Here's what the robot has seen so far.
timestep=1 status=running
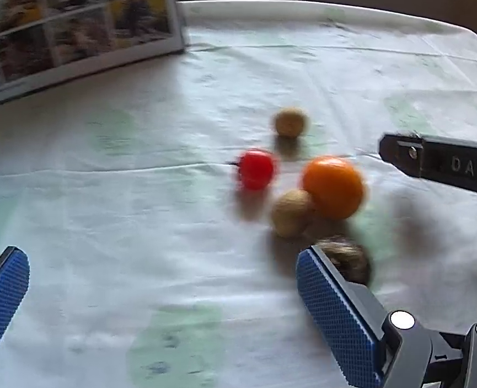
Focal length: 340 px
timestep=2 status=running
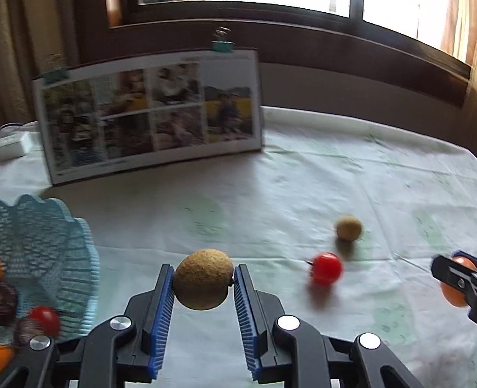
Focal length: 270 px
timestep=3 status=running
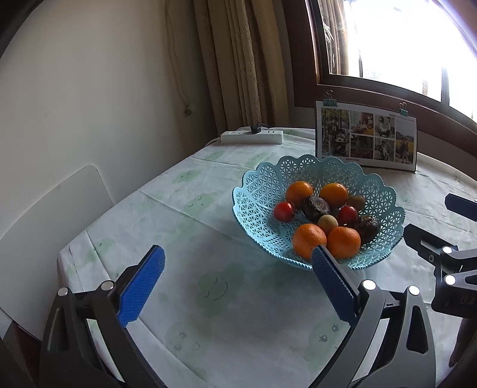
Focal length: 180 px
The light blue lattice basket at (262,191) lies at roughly 0.264 m from the camera.
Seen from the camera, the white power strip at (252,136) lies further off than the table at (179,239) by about 0.266 m.
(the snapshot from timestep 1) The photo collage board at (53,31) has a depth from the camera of 0.281 m.
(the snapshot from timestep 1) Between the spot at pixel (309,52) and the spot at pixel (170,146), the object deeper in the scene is the spot at pixel (309,52).
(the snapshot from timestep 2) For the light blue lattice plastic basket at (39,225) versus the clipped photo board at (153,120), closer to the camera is the light blue lattice plastic basket.
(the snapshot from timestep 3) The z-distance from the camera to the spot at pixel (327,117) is 0.340 m.
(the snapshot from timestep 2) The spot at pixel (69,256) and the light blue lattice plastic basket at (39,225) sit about 0.050 m from each other.
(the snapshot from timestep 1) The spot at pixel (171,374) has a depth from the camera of 0.147 m.
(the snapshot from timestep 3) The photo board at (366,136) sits 0.324 m from the camera.
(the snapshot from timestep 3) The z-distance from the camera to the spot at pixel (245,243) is 0.226 m.
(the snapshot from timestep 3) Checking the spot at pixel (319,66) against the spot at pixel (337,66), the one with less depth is the spot at pixel (319,66).
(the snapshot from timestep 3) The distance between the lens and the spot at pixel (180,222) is 0.273 m.
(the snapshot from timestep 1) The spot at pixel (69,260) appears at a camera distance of 0.182 m.
